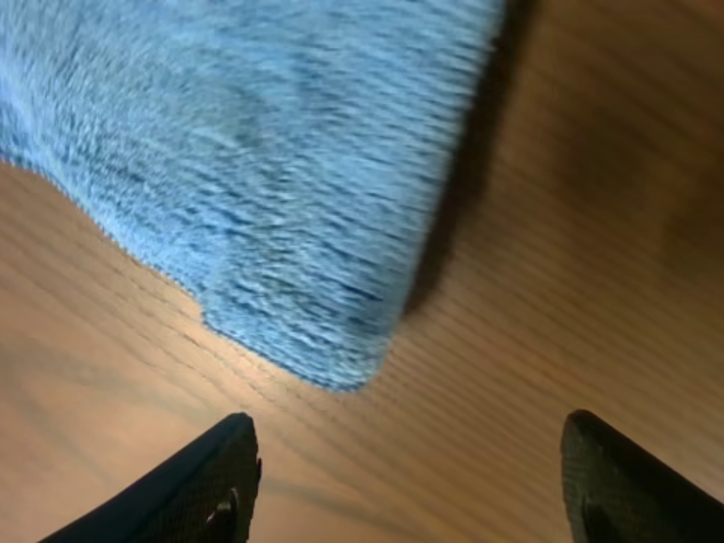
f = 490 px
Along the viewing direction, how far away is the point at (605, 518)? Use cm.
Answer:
6.7
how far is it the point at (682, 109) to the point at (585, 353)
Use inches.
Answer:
2.7
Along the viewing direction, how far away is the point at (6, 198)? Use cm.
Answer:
16.7
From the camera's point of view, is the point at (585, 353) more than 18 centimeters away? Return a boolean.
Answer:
false
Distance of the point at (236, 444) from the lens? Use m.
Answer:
0.089
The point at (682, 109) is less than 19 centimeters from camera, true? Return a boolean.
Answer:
true
